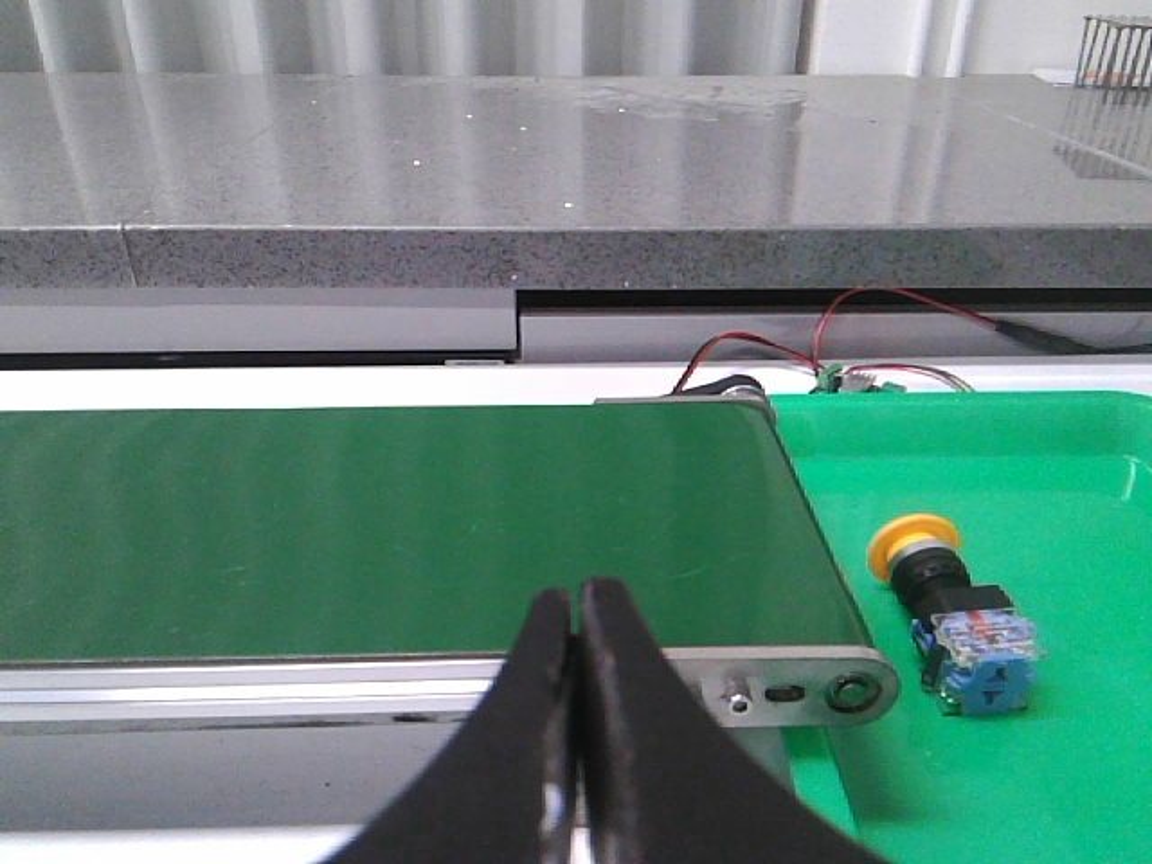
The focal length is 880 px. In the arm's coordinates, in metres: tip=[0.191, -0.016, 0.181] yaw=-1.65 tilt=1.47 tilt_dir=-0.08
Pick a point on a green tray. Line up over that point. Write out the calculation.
Green tray: pixel (1062, 488)
Where the gripper would land: below the image
Gap right in the image ~ 0.243 m
Gap up in the image ~ 0.298 m
Image right, in the arm's axes = (cos(yaw), sin(yaw)) = (cos(-1.65), sin(-1.65)) = (-0.079, -0.997)
Image up, in the arm's axes = (-sin(yaw), cos(yaw)) = (0.997, -0.079)
Move = gap right * image right + gap up * image up = 0.243 * (-0.079, -0.997) + 0.298 * (0.997, -0.079) = (0.278, -0.266) m
Target = tip + move = (0.191, -0.016) + (0.278, -0.266) = (0.469, -0.282) m
Length of the move = sqrt(0.278**2 + (-0.266)**2) = 0.385 m
Lined up before the move (within 0.02 m)? 0.385 >= 0.02, so no
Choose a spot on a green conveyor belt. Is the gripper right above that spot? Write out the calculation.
Green conveyor belt: pixel (398, 522)
Where the gripper would land: below the image
Gap right in the image ~ -0.066 m
Gap up in the image ~ 0.173 m
Image right, in the arm's axes = (cos(yaw), sin(yaw)) = (cos(-1.65), sin(-1.65)) = (-0.079, -0.997)
Image up, in the arm's axes = (-sin(yaw), cos(yaw)) = (0.997, -0.079)
Move = gap right * image right + gap up * image up = -0.066 * (-0.079, -0.997) + 0.173 * (0.997, -0.079) = (0.178, 0.052) m
Target = tip + move = (0.191, -0.016) + (0.178, 0.052) = (0.369, 0.036) m
Length of the move = sqrt(0.178**2 + 0.052**2) = 0.185 m
Lined up (within 0.02 m)? 0.185 >= 0.02, so no
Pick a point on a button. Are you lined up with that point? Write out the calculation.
Button: pixel (953, 611)
Where the gripper would land: below the image
Gap right in the image ~ 0.136 m
Gap up in the image ~ 0.172 m
Image right, in the arm's axes = (cos(yaw), sin(yaw)) = (cos(-1.65), sin(-1.65)) = (-0.079, -0.997)
Image up, in the arm's axes = (-sin(yaw), cos(yaw)) = (0.997, -0.079)
Move = gap right * image right + gap up * image up = 0.136 * (-0.079, -0.997) + 0.172 * (0.997, -0.079) = (0.161, -0.149) m
Target = tip + move = (0.191, -0.016) + (0.161, -0.149) = (0.352, -0.165) m
Length of the move = sqrt(0.161**2 + (-0.149)**2) = 0.219 m
Lined up (within 0.02 m)? 0.219 >= 0.02, so no
